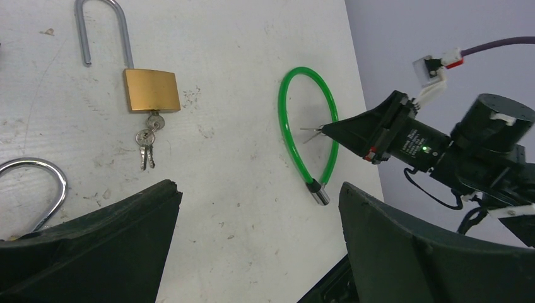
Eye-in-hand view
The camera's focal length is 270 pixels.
Relative to the brass padlock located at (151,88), is the camera's pointing error a rightward one?

Yes

In a NumPy image array indexed as img[row, col] with row 0 at the top, is the row index of the small key located at (146,137) larger than that of the brass padlock?

Yes

If a conveyor moved the small key located at (146,137) sideways until it reached the gripper, would it carry the small key located at (146,137) left or right in the camera image?

Right

Cutting away the image from the top down, is the brass padlock gone before the small key located at (146,137)?

Yes

